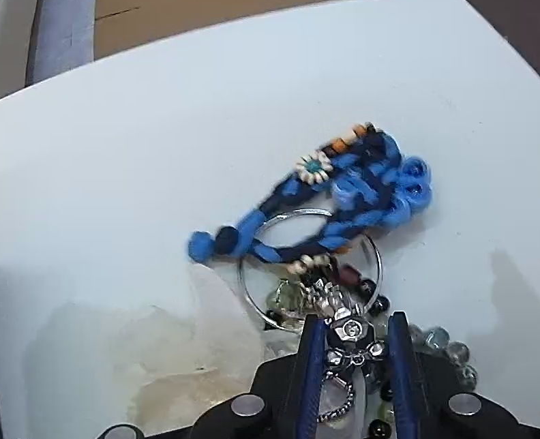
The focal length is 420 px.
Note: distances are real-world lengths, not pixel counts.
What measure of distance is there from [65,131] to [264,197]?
10.5 cm

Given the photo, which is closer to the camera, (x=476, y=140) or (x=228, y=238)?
(x=228, y=238)

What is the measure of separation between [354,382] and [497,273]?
0.080 meters

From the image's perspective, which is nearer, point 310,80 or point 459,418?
point 459,418

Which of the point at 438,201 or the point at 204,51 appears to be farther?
the point at 204,51

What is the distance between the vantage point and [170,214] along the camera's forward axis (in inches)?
6.47

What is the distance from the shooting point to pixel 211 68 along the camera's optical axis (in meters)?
0.202

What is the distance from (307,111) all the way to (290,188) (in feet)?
0.151

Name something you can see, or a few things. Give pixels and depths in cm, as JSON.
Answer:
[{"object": "silver charm", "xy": [352, 340], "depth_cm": 12.1}, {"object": "white table", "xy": [113, 192], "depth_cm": 16.9}]

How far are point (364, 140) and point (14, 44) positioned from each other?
78.9 cm

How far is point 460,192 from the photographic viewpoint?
16.8 centimetres

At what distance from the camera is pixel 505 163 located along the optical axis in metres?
0.175

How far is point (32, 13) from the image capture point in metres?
0.798

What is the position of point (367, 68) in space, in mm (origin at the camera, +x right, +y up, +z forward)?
(48, 78, 203)

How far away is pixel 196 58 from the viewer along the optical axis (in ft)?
0.675

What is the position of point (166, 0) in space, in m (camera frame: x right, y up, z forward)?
(-0.291, 0.560, 0.965)

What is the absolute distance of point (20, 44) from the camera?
69.1cm

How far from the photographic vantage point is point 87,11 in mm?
959
